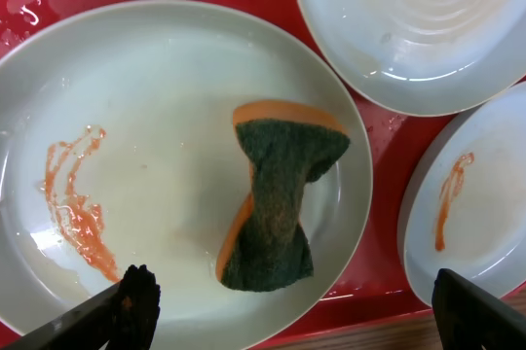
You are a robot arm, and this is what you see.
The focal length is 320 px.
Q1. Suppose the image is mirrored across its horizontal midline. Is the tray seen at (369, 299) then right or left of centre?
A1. Right.

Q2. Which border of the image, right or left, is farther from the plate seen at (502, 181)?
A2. Left.

